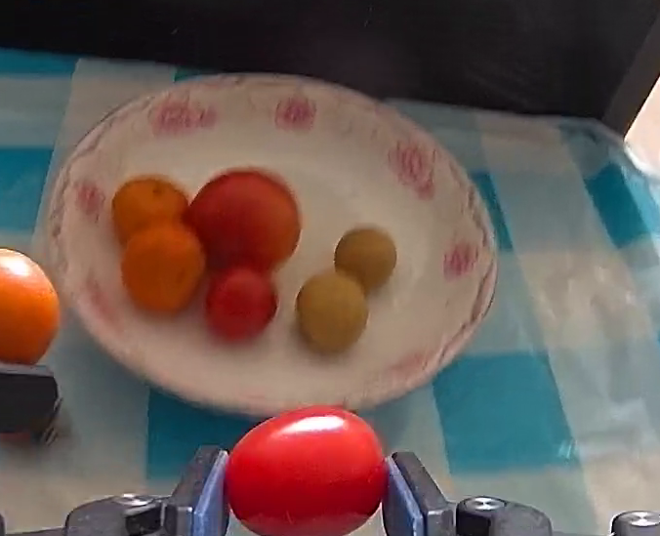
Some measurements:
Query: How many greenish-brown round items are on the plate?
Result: There are two greenish-brown round items on the plate.
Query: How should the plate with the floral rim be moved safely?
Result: Keep it level and support it well so that nothing rolls off and it doesn't get chipped.
Query: Could you estimate how far pixel 31,79 is from the camera? A rough figure will do.
Result: I'd estimate 35cm.
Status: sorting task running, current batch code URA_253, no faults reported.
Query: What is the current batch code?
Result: The current batch code is URA_253.
Query: Work out how far the bowl near 433,177 is from the camera's viewpoint. A rough figure will do.
Result: It's 32cm away.
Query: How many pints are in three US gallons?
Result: There are 24 US pints in three US gallons.
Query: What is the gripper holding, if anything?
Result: The gripper is holding a shiny red, rounded object that looks like a small tomato.
Query: Which is closer to where the photo was taken from, the blue-checked cloth near 570,402 or the red cherry tomato near 306,475?
Result: The nearer one is the red cherry tomato.
